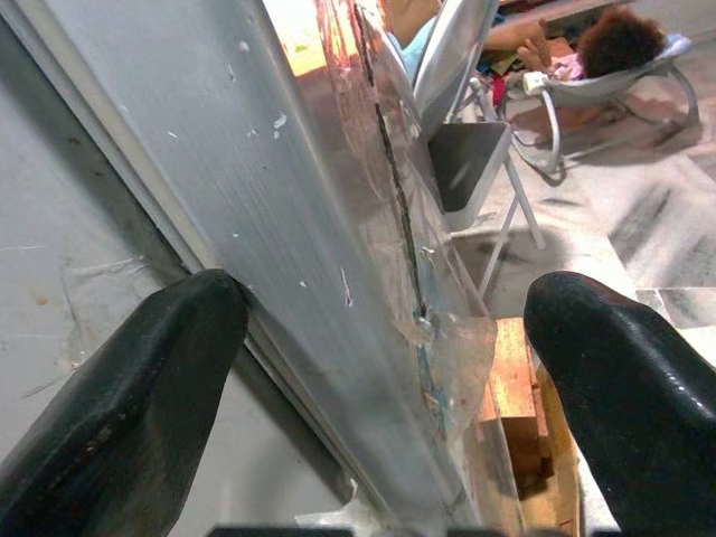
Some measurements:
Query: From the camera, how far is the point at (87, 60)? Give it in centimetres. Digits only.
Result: 7.0
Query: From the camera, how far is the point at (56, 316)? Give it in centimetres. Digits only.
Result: 9.1
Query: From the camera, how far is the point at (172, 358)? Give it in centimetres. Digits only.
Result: 6.9
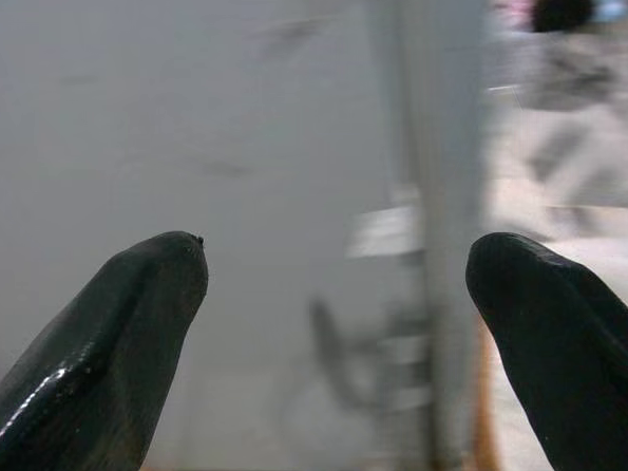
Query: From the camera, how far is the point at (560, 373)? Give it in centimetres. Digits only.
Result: 7.4
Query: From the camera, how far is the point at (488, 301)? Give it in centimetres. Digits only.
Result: 9.9
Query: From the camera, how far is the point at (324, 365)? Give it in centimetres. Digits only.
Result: 38.6
